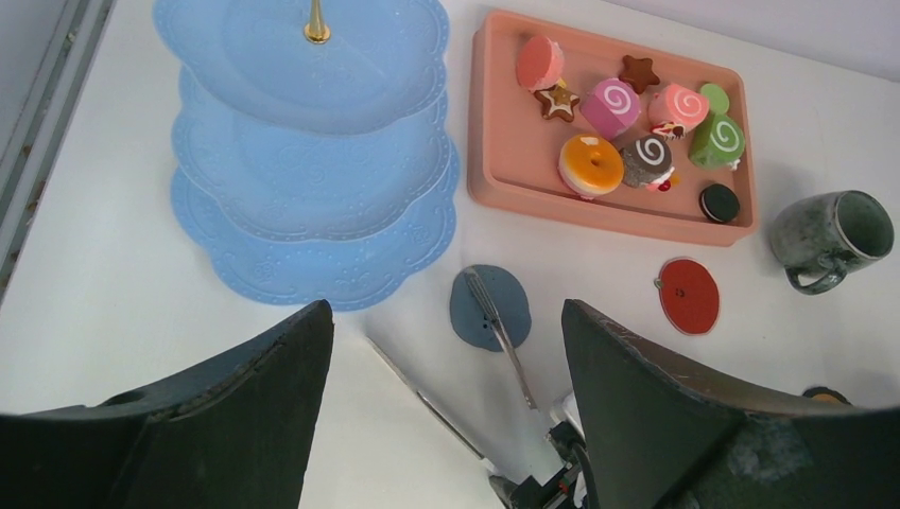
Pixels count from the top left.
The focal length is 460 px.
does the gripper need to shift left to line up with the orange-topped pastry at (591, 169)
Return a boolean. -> False
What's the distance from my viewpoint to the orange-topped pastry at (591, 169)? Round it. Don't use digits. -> Forty-seven centimetres.
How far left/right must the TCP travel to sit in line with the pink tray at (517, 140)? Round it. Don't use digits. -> Right seven centimetres.
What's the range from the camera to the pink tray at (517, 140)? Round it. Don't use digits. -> Fifty centimetres.
